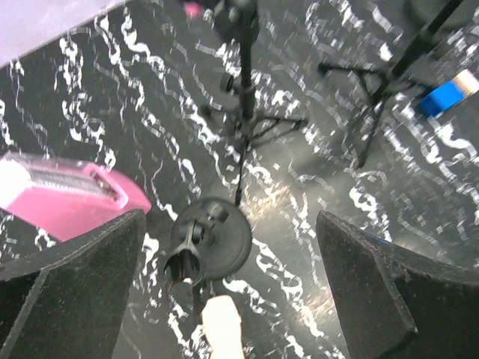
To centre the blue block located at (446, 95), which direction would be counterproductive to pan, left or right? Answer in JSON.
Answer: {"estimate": "left"}
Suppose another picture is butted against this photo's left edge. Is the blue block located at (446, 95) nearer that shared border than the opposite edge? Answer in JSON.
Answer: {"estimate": "no"}
